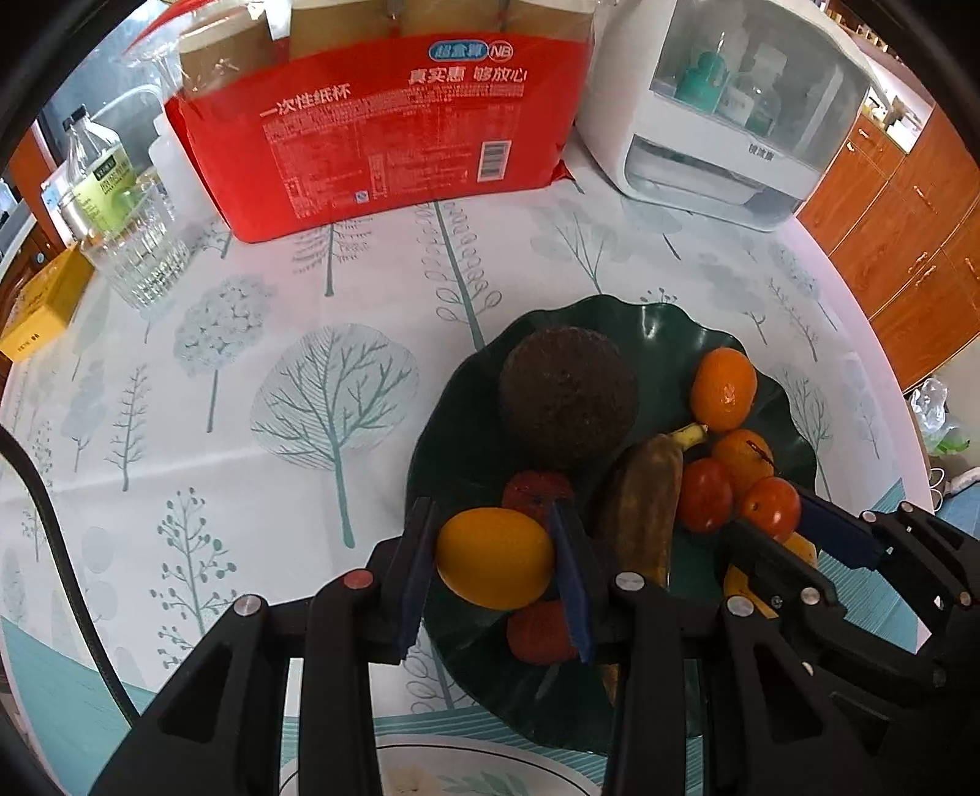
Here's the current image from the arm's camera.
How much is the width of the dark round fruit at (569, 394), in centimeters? 5.8 centimeters.
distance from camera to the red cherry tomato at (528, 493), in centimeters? 15.0 centimeters.
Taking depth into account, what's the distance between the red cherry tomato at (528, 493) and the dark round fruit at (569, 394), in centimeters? 4.3 centimeters.
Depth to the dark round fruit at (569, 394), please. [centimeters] 14.1 centimeters.
